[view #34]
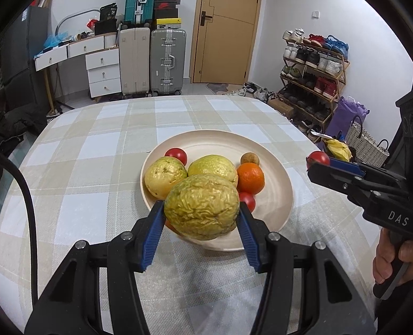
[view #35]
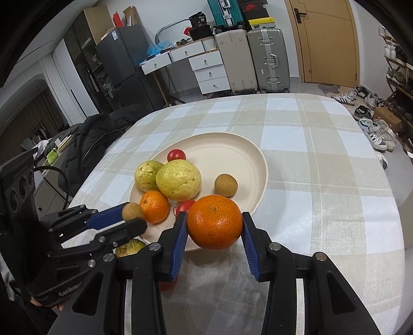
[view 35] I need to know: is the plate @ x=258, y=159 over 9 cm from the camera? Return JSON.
{"answer": true}
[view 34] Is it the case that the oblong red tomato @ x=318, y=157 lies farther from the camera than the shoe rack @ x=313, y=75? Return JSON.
{"answer": false}
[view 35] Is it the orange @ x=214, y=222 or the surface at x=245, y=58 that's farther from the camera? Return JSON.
{"answer": "surface at x=245, y=58"}
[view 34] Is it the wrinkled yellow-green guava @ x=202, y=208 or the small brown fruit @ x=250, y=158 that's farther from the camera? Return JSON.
{"answer": "small brown fruit"}
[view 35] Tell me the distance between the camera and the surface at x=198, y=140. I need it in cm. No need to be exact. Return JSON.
{"answer_cm": 28}
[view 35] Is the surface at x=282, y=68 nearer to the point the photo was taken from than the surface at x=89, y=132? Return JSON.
{"answer": false}
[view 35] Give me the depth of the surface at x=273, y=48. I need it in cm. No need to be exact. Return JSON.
{"answer_cm": 104}
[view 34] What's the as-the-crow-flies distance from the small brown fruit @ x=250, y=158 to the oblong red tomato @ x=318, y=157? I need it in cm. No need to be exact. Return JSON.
{"answer_cm": 12}
